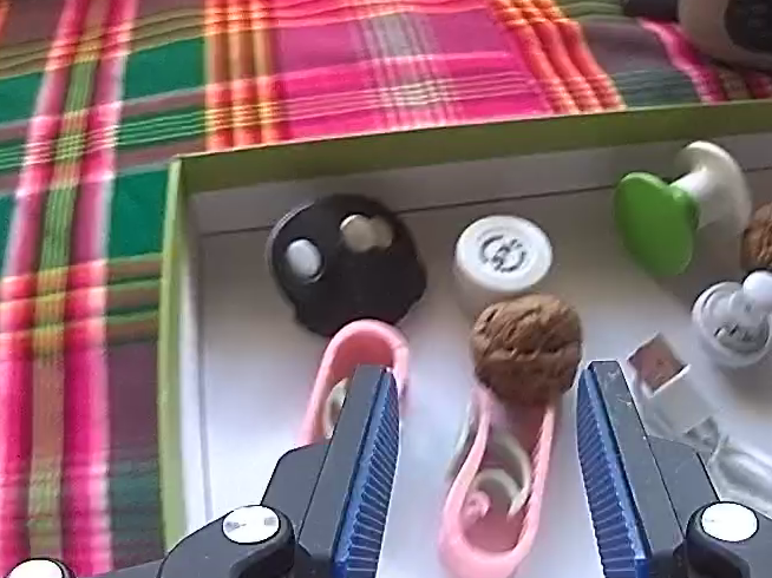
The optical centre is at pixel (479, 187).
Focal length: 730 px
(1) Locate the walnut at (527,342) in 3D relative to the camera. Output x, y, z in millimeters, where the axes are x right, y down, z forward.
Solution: (10, 35, 175)
